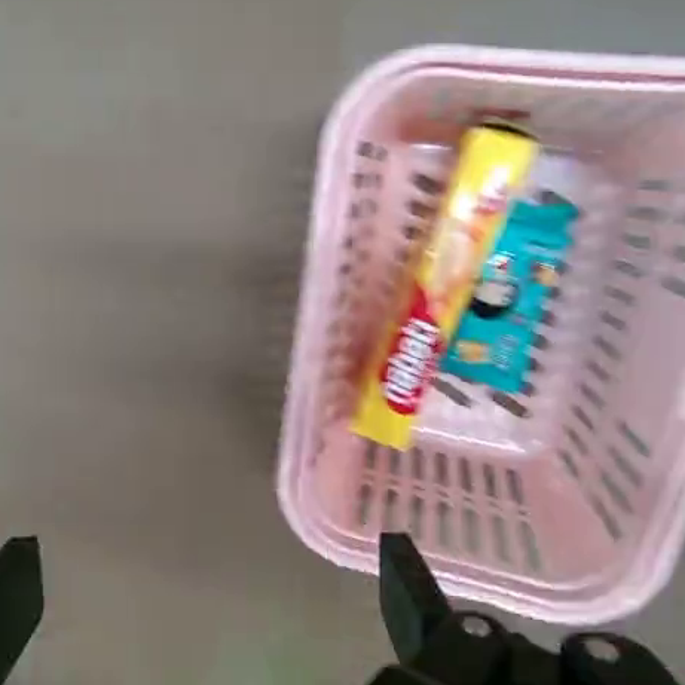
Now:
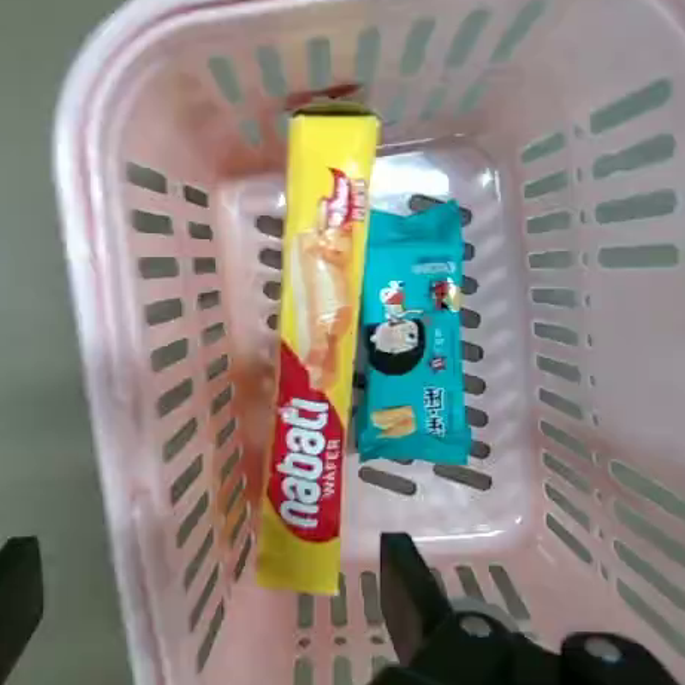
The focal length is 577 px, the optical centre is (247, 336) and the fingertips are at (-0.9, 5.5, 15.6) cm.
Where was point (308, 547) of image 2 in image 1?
[394, 414]
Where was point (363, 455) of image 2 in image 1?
[438, 367]
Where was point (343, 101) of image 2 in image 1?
[516, 124]
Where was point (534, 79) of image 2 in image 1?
[662, 140]
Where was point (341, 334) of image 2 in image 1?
[462, 286]
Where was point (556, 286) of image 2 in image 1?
[625, 288]
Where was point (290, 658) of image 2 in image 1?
[358, 481]
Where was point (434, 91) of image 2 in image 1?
[586, 127]
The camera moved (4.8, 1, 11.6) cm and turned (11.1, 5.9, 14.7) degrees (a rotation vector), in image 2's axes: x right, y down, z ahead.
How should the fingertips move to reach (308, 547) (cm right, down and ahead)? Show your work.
Match in image 1: (394, 414)
Lens distortion: small
With the camera's turn undone = (394, 414) rotated by (-11.1, -5.9, -14.7) degrees = (367, 494)
Shift in x = 367 - 308 = 59 px
Pixels from centre = 367 - 247 = 120 px
Depth = (focal length × move right - pixels from centre × move ahead) / shift = (577 × 4.8 - 120 × 11.6) / 59 = (2769.6 - 1392) / 59 = 1377.6 / 59 = 23.3 cm
Right of the camera = (x - centre x) × depth / focal length = (308 - 247) × 23.3 / 577 = 2.5 cm
Down from the camera = (y - centre y) × depth / focal length = (547 - 336) × 23.3 / 577 = 8.5 cm
Offset = (right, down, depth) - fingertips = (2.5, 8.5, 23.3) - (-0.9, 5.5, 15.6) = (3.4, 3.0, 7.7) cm
Between the fingers? no
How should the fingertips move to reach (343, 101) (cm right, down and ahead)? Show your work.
Match in image 1: (516, 124)
Lens distortion: small
With the camera's turn undone = (516, 124) rotated by (-11.1, -5.9, -14.7) degrees = (392, 201)
Shift in y = 201 - 101 = 100 px
Pixels from centre = 201 - 336 = -135 px
Depth = (focal length × move down - pixels from centre × move ahead) / shift = (577 × 1 - (-135) × 11.6) / 100 = (577 - (-1566)) / 100 = 2143 / 100 = 21.4 cm
Right of the camera = (x - centre x) × depth / focal length = (343 - 247) × 21.4 / 577 = 3.6 cm
Down from the camera = (y - centre y) × depth / focal length = (101 - 336) × 21.4 / 577 = -8.7 cm
Offset = (right, down, depth) - fingertips = (3.6, -8.7, 21.4) - (-0.9, 5.5, 15.6) = (4.5, -14.2, 5.8) cm
Between the fingers? no
